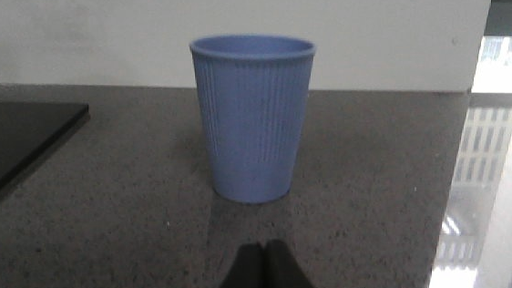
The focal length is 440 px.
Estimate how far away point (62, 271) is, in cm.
23.8
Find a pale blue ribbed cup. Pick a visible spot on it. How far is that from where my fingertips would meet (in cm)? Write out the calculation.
Where the fingertips would meet: pixel (270, 274), depth ≈ 11.7 cm
Pale blue ribbed cup: pixel (252, 77), depth ≈ 24.7 cm
Forward = object depth - fingertip depth = 24.7 - 11.7 = 13.0 cm
Right of the fingertips ≈ -0.9 cm
Down from the fingertips ≈ -7.4 cm
Straight-line distance = sqrt(forward^2 + right^2 + down^2) = sqrt(13.0^2 + (-0.9)^2 + (-7.4)^2) = 15.0 cm
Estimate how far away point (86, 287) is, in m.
0.226
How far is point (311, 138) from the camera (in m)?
0.424
